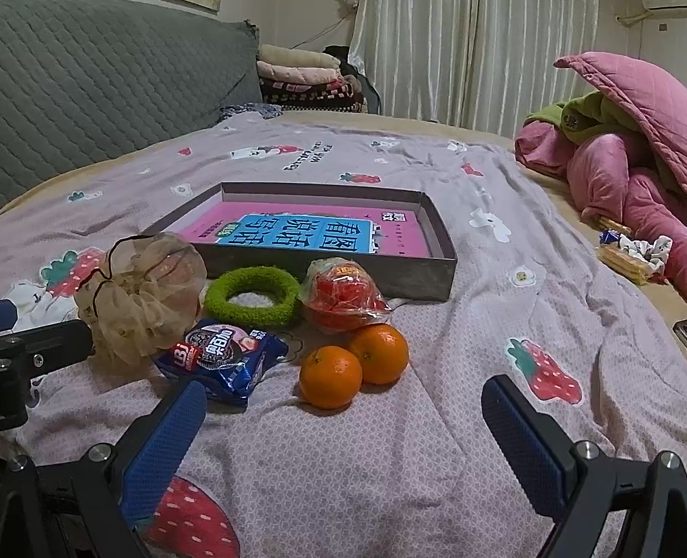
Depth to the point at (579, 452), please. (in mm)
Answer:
60 mm.
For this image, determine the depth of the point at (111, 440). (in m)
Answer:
0.150 m.
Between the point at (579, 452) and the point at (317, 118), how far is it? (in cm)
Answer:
160.0 cm.
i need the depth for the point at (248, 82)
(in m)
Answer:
1.617 m.
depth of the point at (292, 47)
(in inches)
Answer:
94.7 in.
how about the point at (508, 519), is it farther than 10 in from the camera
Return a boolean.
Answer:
False
